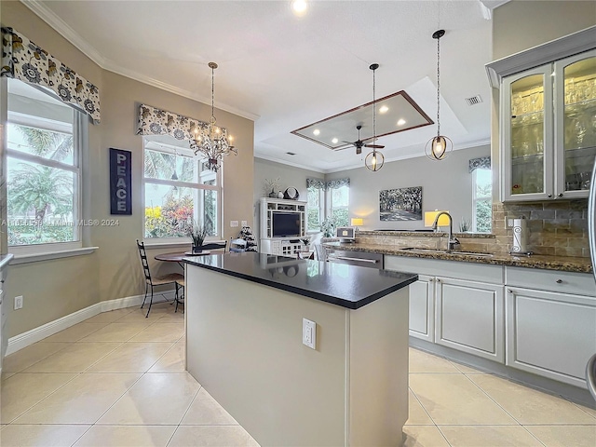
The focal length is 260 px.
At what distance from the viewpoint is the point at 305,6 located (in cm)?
234

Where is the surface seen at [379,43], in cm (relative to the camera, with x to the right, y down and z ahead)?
(88, -195, 282)

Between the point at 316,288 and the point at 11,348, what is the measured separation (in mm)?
2953

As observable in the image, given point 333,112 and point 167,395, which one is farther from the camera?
point 333,112

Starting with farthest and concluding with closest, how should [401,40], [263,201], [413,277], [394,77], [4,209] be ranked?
[263,201] > [394,77] > [401,40] > [4,209] > [413,277]

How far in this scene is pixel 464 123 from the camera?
16.4 ft

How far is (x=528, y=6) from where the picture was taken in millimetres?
2244

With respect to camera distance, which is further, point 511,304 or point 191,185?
point 191,185

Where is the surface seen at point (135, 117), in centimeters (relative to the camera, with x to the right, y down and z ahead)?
(-221, -144, 356)

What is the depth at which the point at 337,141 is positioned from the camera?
6.08 metres

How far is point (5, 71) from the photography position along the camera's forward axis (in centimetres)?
216

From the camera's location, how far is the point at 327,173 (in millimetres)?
9023

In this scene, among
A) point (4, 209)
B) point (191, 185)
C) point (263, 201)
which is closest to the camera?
point (4, 209)

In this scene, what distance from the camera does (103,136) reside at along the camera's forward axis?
3295 millimetres

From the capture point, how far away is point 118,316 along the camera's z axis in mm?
3188

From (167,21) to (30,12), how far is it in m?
1.18

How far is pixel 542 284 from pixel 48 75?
454 centimetres

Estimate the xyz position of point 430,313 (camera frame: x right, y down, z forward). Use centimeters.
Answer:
(118, 80, 232)

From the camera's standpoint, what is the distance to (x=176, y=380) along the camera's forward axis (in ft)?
6.32

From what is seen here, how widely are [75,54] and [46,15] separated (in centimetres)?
43

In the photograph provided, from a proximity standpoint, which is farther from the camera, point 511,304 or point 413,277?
point 511,304

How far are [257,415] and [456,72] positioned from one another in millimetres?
4177

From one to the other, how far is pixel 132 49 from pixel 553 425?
16.0 ft
